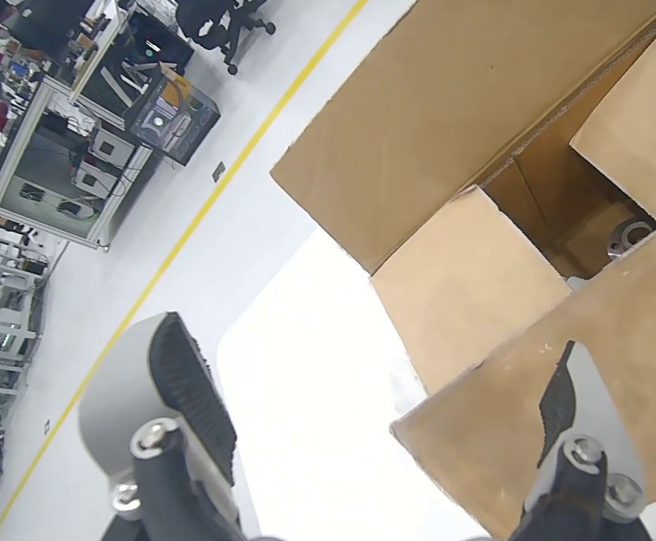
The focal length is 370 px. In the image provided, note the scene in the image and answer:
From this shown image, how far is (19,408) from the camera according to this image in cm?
396.0

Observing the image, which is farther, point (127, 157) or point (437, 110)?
point (127, 157)

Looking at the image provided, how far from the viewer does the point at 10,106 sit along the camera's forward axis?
3283 mm

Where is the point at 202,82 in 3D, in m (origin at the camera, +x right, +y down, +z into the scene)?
(-0.993, -1.494, 3.306)

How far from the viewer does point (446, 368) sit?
0.828ft

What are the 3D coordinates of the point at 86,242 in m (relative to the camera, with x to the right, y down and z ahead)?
(-2.037, -0.224, 3.420)

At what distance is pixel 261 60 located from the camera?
270.1 cm

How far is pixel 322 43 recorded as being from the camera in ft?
7.382

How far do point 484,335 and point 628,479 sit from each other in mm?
182

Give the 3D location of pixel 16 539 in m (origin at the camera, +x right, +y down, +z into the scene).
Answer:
(-2.718, 2.277, 3.023)

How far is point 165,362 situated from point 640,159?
0.993 feet

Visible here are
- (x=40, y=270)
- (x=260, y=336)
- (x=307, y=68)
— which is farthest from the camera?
(x=40, y=270)

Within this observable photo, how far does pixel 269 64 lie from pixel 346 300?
97.34 inches

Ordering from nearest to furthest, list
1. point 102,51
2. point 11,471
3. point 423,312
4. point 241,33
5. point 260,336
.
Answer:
point 423,312, point 260,336, point 102,51, point 241,33, point 11,471

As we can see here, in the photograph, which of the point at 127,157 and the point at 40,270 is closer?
the point at 127,157

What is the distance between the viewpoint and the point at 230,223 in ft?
7.362

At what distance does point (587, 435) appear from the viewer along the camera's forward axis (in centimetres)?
7.4

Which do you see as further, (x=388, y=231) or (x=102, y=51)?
(x=102, y=51)

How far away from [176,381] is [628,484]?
4.33 inches

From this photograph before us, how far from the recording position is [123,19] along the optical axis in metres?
2.753

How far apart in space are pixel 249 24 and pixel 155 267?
70.05 inches

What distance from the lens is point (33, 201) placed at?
10.451ft

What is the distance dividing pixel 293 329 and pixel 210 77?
3160mm
